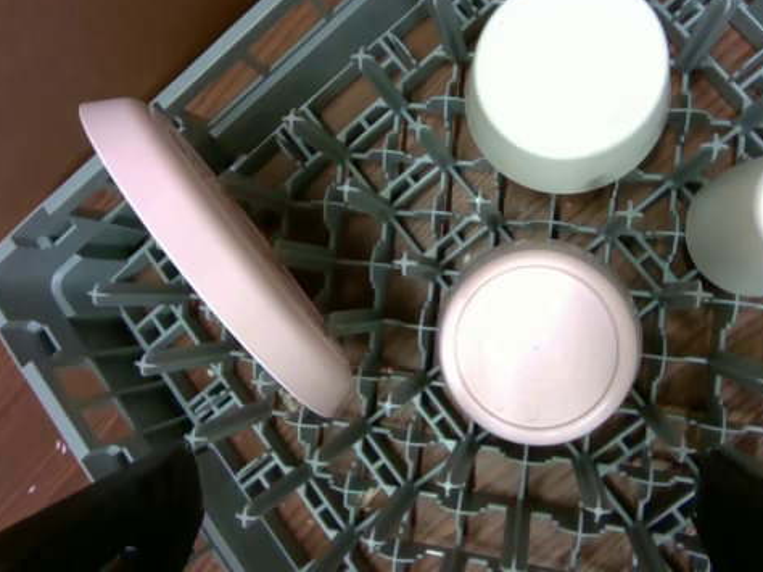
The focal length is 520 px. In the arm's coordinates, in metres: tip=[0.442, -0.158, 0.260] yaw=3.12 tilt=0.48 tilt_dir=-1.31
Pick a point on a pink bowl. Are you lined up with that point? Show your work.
Pink bowl: pixel (540, 332)
Going straight down, the gripper lands at: (499, 360)
Offset right in the picture: about 0.021 m
Offset up in the picture: about 0.014 m
Picture right, in the arm's axes = (cos(yaw), sin(yaw)) = (cos(3.12), sin(3.12)) = (-1.000, 0.022)
Picture up, in the arm's axes = (-sin(yaw), cos(yaw)) = (-0.022, -1.000)
Move = offset right * picture right + offset up * picture up = 0.021 * (-1.000, 0.022) + 0.014 * (-0.022, -1.000) = (-0.021, -0.014) m
Target = tip + move = (0.442, -0.158) + (-0.021, -0.014) = (0.421, -0.172) m
Distance to move = sqrt((-0.021)^2 + (-0.014)^2) = 0.025 m
Lined up (within 0.02 m)? 0.025 >= 0.02, so no
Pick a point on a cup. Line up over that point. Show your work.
Cup: pixel (569, 87)
Going straight down, the gripper lands at: (499, 360)
Offset right in the picture: about 0.036 m
Offset up in the picture: about 0.139 m
Picture right, in the arm's axes = (cos(yaw), sin(yaw)) = (cos(3.12), sin(3.12)) = (-1.000, 0.022)
Picture up, in the arm's axes = (-sin(yaw), cos(yaw)) = (-0.022, -1.000)
Move = offset right * picture right + offset up * picture up = 0.036 * (-1.000, 0.022) + 0.139 * (-0.022, -1.000) = (-0.039, -0.138) m
Target = tip + move = (0.442, -0.158) + (-0.039, -0.138) = (0.403, -0.296) m
Distance to move = sqrt((-0.039)^2 + (-0.138)^2) = 0.143 m
Lined up to begin with (within 0.02 m)? 0.143 >= 0.02, so no
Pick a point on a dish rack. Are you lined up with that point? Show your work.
Dish rack: pixel (314, 105)
Going straight down, the gripper lands at: (499, 360)
Offset right in the picture: about -0.138 m
Offset up in the picture: about 0.171 m
Picture right, in the arm's axes = (cos(yaw), sin(yaw)) = (cos(3.12), sin(3.12)) = (-1.000, 0.022)
Picture up, in the arm's axes = (-sin(yaw), cos(yaw)) = (-0.022, -1.000)
Move = offset right * picture right + offset up * picture up = -0.138 * (-1.000, 0.022) + 0.171 * (-0.022, -1.000) = (0.134, -0.174) m
Target = tip + move = (0.442, -0.158) + (0.134, -0.174) = (0.576, -0.332) m
Distance to move = sqrt(0.134^2 + (-0.174)^2) = 0.220 m
Lined up (within 0.02 m)? 0.220 >= 0.02, so no
